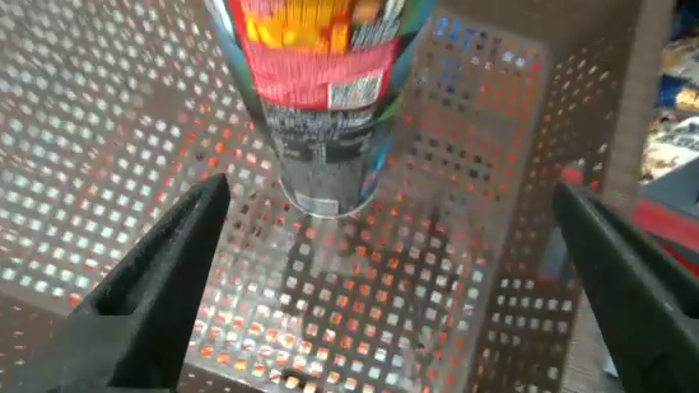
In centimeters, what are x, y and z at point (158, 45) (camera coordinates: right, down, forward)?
(-13.3, -10.6, 30.2)

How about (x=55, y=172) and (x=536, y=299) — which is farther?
(x=55, y=172)

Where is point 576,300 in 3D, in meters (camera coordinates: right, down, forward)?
(0.106, 0.049, 0.194)

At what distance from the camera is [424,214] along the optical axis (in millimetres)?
280

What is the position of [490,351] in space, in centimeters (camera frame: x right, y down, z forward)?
(8.2, 8.9, 23.9)

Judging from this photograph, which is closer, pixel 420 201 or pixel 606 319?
pixel 606 319

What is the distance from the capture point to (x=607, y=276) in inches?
3.84

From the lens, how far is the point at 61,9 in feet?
1.006

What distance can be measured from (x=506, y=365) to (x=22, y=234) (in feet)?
0.998

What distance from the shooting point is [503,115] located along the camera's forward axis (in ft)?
0.980

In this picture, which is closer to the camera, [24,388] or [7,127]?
[24,388]

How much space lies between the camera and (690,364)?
2.80 inches

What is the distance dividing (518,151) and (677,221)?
505 millimetres

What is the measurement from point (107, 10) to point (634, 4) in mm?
342

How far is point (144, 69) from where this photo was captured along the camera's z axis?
299 mm

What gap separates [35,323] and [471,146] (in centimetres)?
28.6

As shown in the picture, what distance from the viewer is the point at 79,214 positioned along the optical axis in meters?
0.277

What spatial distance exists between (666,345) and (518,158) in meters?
0.226

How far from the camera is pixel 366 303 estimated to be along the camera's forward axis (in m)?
0.265

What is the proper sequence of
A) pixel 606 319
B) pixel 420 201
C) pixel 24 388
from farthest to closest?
1. pixel 420 201
2. pixel 606 319
3. pixel 24 388

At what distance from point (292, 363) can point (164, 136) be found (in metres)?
0.171

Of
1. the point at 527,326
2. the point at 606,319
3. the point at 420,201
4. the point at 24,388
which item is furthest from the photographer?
the point at 420,201

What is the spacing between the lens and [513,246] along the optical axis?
0.262 m
